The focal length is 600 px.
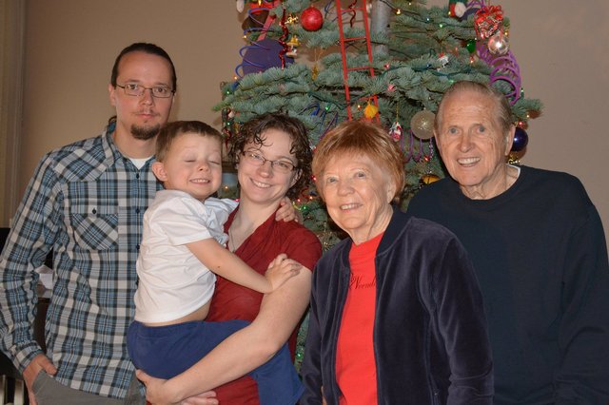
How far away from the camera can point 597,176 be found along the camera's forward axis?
346 cm

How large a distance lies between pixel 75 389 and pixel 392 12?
6.97ft

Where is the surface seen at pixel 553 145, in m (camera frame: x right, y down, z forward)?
(1.51, -0.34, 3.64)

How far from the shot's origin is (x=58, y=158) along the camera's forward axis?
95.3 inches

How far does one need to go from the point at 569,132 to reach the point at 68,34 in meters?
5.17

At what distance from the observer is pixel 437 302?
157 centimetres

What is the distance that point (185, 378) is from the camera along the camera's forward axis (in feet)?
5.89

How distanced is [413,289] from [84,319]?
1.38 meters

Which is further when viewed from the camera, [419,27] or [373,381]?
[419,27]

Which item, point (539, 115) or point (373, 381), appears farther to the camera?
point (539, 115)

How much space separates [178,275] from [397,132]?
1.01 meters

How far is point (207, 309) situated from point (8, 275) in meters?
1.00

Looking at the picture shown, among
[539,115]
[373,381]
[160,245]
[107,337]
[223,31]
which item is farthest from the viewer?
[223,31]

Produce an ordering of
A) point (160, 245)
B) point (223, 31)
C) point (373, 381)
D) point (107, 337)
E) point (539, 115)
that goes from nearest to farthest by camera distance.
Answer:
1. point (373, 381)
2. point (160, 245)
3. point (107, 337)
4. point (539, 115)
5. point (223, 31)

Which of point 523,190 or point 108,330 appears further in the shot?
point 108,330

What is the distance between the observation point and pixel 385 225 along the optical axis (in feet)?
5.79

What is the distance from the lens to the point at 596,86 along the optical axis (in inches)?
137

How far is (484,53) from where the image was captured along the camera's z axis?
8.87ft

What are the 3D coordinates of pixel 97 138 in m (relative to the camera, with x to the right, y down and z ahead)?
(-0.87, -0.27, 2.52)

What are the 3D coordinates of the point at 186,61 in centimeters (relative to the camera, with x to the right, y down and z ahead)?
(-105, -127, 538)

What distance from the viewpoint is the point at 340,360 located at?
172 centimetres

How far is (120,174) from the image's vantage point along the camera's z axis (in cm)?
243

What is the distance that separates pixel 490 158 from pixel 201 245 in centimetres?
93
